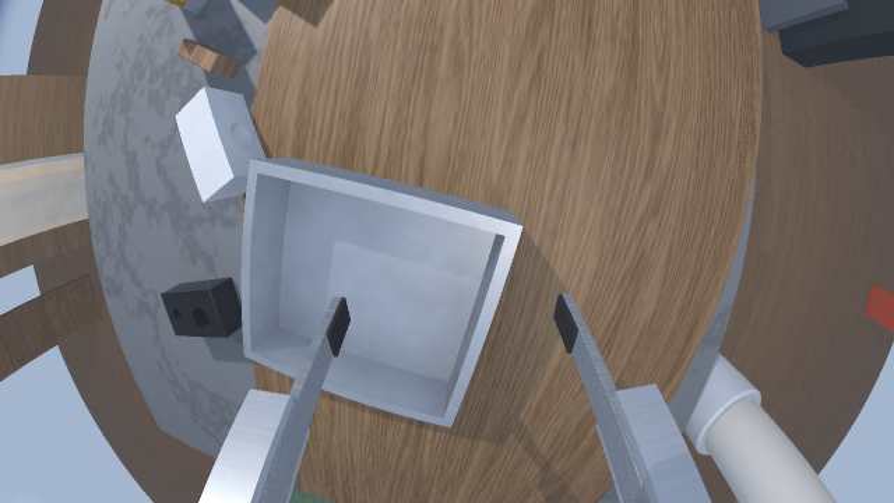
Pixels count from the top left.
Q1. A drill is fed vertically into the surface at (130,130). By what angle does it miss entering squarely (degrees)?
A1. 0

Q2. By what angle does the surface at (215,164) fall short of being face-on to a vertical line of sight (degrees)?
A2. 0

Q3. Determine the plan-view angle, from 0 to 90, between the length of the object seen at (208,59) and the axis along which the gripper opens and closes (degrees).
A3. 34

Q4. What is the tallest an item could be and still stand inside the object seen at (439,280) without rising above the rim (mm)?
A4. 39

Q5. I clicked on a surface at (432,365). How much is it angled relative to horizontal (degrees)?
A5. 0

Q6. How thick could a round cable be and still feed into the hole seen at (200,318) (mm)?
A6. 21

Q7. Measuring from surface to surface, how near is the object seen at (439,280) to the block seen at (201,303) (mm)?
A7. 32

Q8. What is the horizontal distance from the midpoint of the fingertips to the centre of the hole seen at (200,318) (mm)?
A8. 213

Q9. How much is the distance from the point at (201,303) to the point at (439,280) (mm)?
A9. 189

